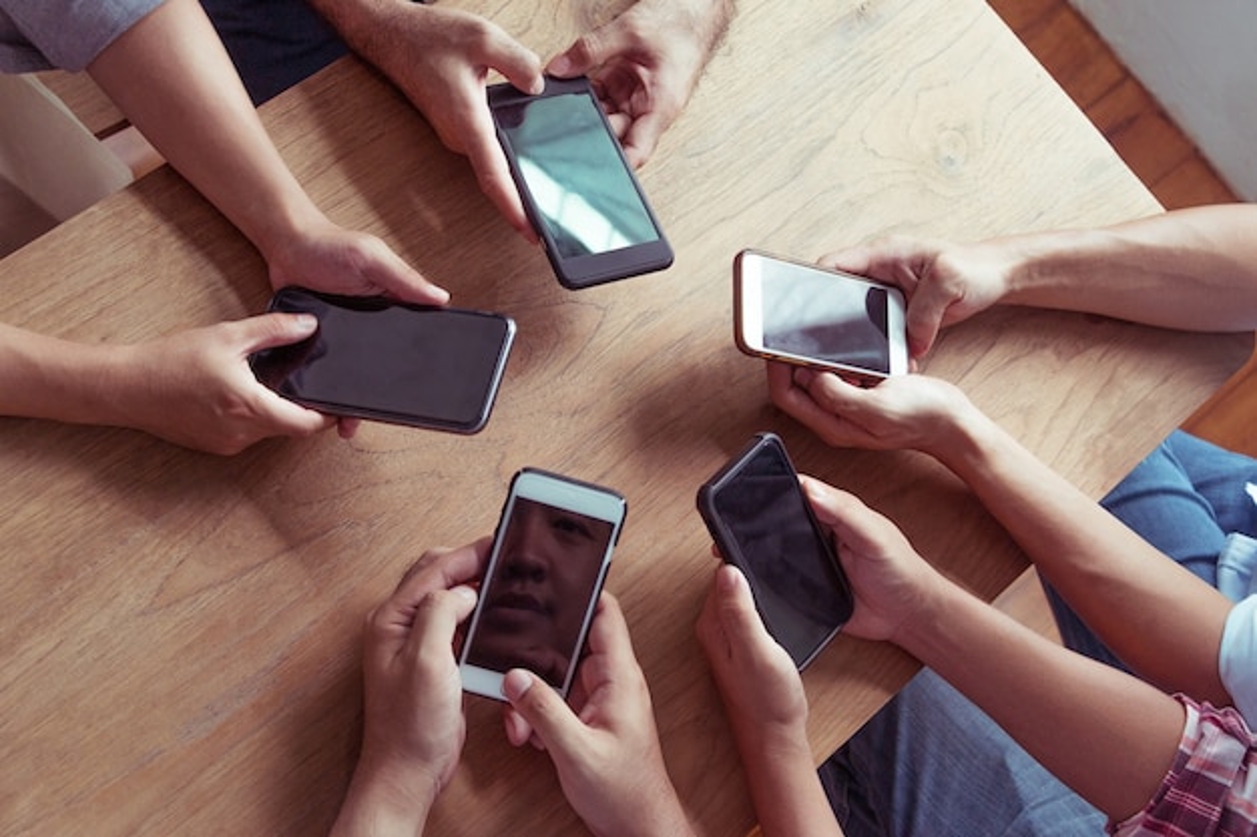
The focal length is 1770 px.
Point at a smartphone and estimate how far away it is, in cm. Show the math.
Location: (390, 360)
Edge pixels: (254, 354), (503, 372)
Apparent span = √((503 - 254)² + (372 - 354)²) = 250 px
Actual span ≈ 14.4 cm
Distance from the camera = focal length · actual span / apparent span = 1770 · 14.4 / 250 = 102.0 cm
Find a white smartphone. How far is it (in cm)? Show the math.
Location: (541, 581)
Edge pixels: (496, 699), (579, 480)
Apparent span = √((579 - 496)² + (699 - 480)²) = 234 px
Actual span ≈ 13.2 cm
Distance from the camera = focal length · actual span / apparent span = 1770 · 13.2 / 234 = 99.8 cm
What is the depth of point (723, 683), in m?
1.009
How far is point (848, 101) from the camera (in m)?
1.148
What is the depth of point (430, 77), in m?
1.071
